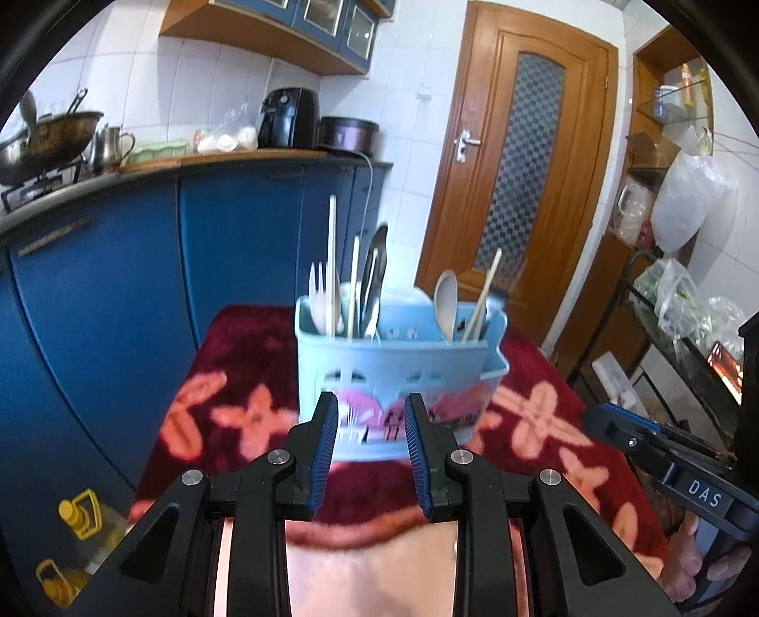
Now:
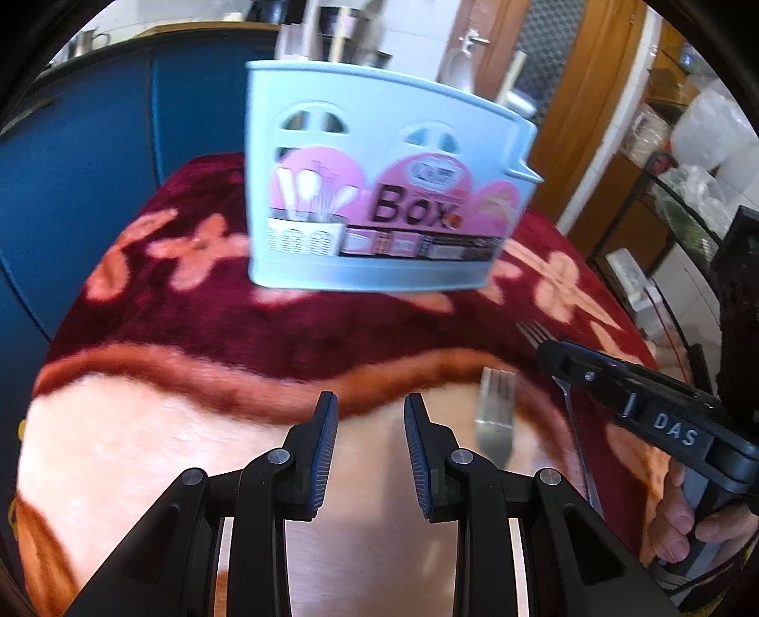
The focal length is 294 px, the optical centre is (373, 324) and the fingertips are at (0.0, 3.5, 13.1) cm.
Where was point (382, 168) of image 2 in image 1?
[391, 400]
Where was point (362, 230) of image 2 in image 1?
[377, 428]
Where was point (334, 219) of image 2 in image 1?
[359, 426]
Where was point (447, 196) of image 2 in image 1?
[436, 405]
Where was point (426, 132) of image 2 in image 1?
[421, 373]
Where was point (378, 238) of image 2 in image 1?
[388, 430]
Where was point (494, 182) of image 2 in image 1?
[470, 388]
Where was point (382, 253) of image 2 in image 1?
[391, 438]
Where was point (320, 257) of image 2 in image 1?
[351, 444]
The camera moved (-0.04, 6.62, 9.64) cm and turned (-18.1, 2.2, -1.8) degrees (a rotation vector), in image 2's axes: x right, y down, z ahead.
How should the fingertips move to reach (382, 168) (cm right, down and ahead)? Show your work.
Match in image 1: (391, 400)
Lens distortion: too large to triangulate
Depth ≈ 13.5 cm
Right of the camera ≈ 0.4 cm
Down from the camera ≈ -8.0 cm
Offset = (right, down, depth) - fingertips = (0.4, -8.0, 13.5) - (0.0, 3.5, 13.1) = (0.4, -11.5, 0.4) cm
Between the fingers? no
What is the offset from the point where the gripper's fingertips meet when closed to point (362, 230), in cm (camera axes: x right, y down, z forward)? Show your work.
Match in image 1: (377, 428)
Lens distortion: too large to triangulate
Depth ≈ 16.5 cm
Right of the camera ≈ -0.7 cm
Down from the camera ≈ -5.5 cm
Offset = (right, down, depth) - fingertips = (-0.7, -5.5, 16.5) - (0.0, 3.5, 13.1) = (-0.7, -9.0, 3.4) cm
Between the fingers? no
